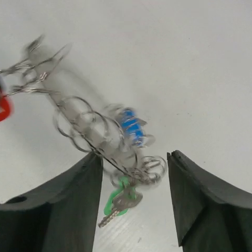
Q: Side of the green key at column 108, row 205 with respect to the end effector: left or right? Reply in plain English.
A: Horizontally, the green key at column 108, row 205 is offset from the gripper to the left.
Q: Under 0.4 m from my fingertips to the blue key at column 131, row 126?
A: yes
